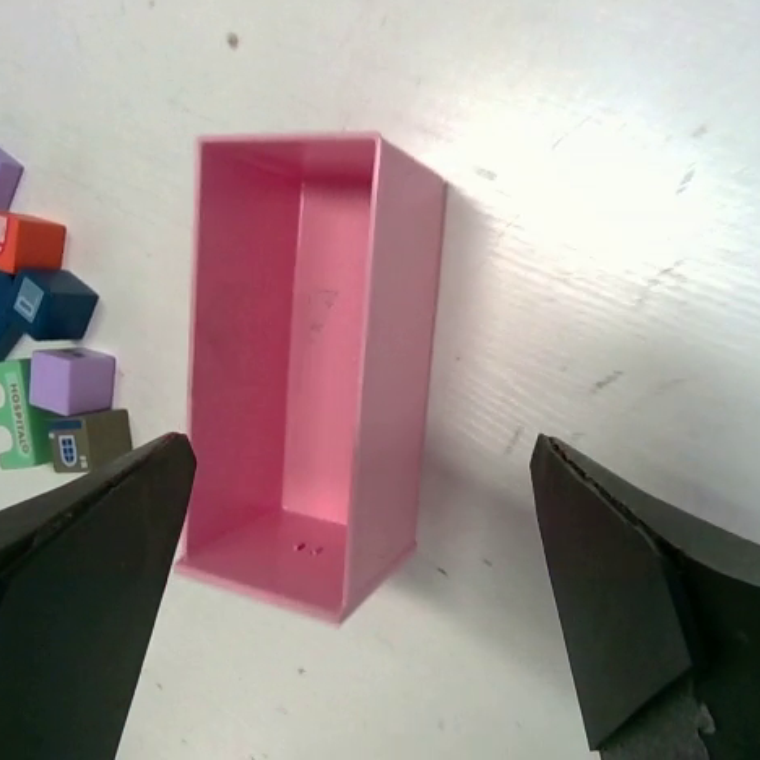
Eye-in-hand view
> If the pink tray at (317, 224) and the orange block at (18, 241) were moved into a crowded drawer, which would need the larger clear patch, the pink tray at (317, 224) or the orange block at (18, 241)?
the pink tray
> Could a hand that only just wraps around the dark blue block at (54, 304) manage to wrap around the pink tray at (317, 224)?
no
